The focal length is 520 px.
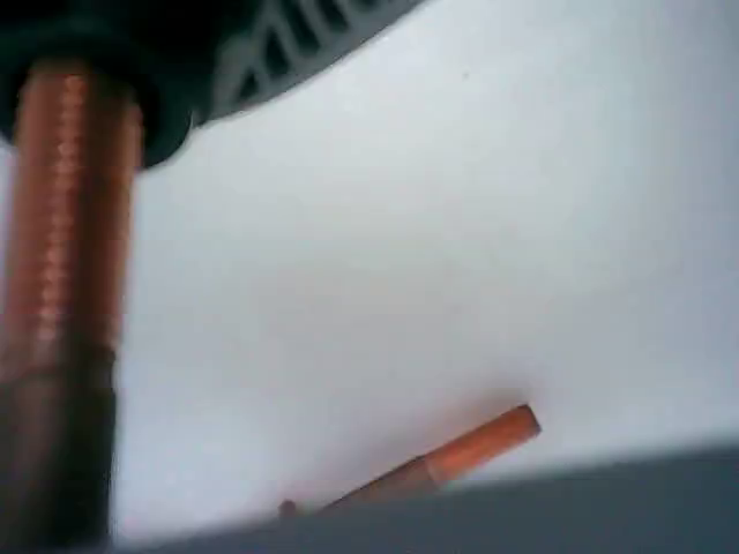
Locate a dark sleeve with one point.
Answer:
(45, 472)

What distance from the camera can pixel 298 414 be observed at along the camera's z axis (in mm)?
211

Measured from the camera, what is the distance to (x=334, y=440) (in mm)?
207

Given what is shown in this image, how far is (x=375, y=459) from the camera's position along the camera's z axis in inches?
7.99

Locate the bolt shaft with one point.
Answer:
(69, 218)

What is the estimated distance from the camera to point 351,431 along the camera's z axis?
0.208 m

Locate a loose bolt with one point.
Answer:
(462, 454)
